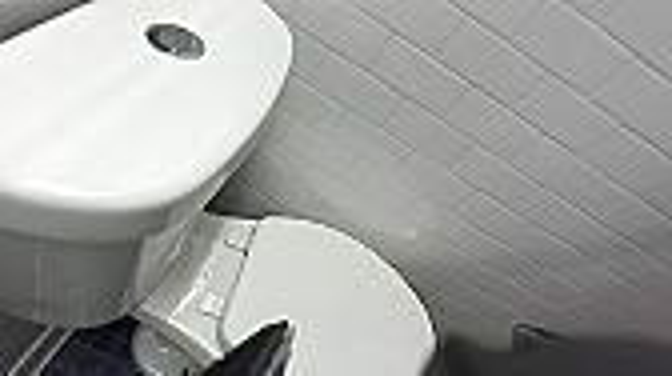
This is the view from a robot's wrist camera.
Prompt: need distance pixel (626, 306) to pixel (90, 78)
[inches] Roughly is fine. Reply in plain English.
Response: From pixel (626, 306) to pixel (90, 78) it is 42 in.

Prompt: need distance pixel (246, 22) to pixel (334, 130)
[inches] Roughly is fine. Reply in plain English.
Response: From pixel (246, 22) to pixel (334, 130) it is 11 in.

Prompt: need distance pixel (430, 210) to pixel (642, 26)
[inches] Roughly is fine. Reply in plain English.
Response: From pixel (430, 210) to pixel (642, 26) it is 17 in.

Prompt: Please tell me the depth of pixel (626, 306) as seen from the camera. [inches] Roughly is fine. Reply in plain English.
Response: The estimated depth of pixel (626, 306) from the camera is 32 in.

Prompt: Hey, which is nearer the camera, pixel (334, 130) or pixel (254, 78)? Reply in plain English.
Response: Of pixel (334, 130) and pixel (254, 78), the shallower in depth is pixel (254, 78).

Prompt: Let me know how far beyond pixel (246, 22) pixel (430, 210) sits along the viewing direction. [inches] Roughly is fine. Reply in plain English.
Response: Along the optical axis, pixel (430, 210) is offset behind pixel (246, 22) by 12 in.

Prompt: Pixel (90, 78) is how far from the camera in inches? Roughly is fine. Reply in plain English.
Response: The camera sees pixel (90, 78) at a depth of 11 in.

